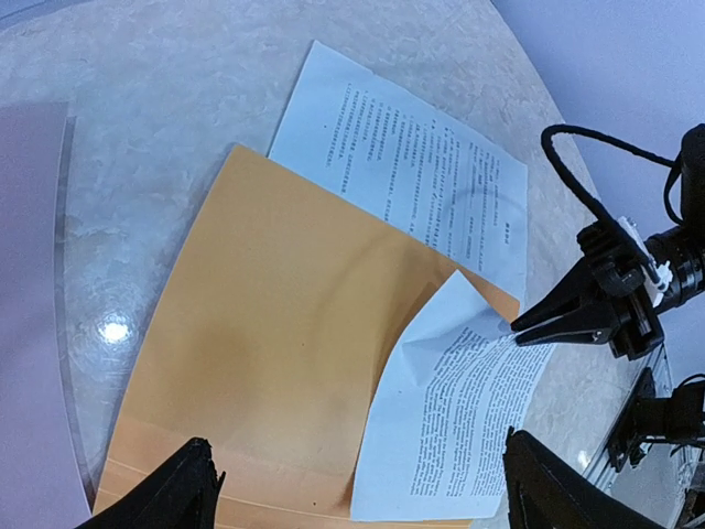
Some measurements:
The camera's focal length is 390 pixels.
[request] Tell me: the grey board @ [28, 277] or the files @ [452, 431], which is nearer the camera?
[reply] the grey board
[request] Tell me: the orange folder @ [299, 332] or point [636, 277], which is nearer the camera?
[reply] point [636, 277]
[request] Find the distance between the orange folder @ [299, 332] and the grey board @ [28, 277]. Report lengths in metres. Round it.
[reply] about 0.18 m
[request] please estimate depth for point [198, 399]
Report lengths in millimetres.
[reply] about 224 mm
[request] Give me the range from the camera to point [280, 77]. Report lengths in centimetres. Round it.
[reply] about 30 cm
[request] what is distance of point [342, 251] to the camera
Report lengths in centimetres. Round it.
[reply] about 30 cm
